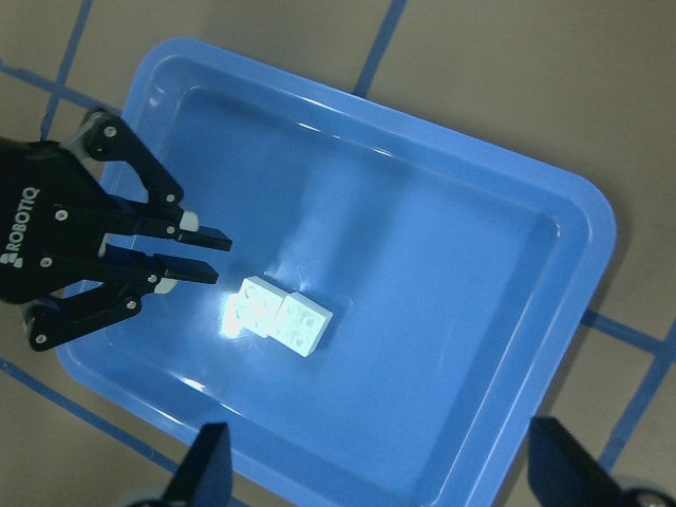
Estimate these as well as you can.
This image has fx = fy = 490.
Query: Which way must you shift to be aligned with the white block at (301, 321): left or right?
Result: left
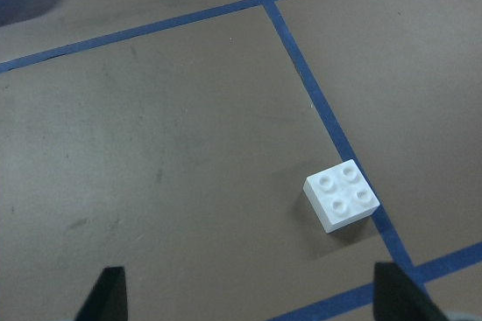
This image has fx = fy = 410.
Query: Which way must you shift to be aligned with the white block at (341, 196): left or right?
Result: right
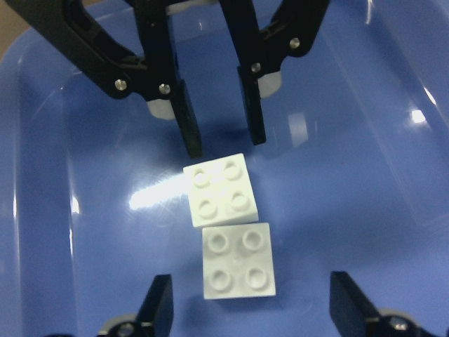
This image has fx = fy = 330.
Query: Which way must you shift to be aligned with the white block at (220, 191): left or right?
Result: left
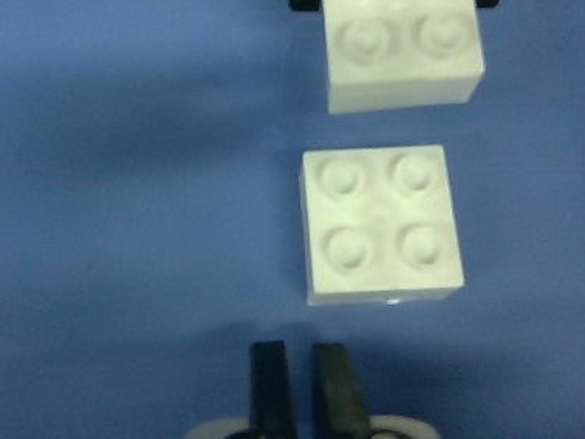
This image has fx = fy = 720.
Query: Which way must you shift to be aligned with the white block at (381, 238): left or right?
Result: right
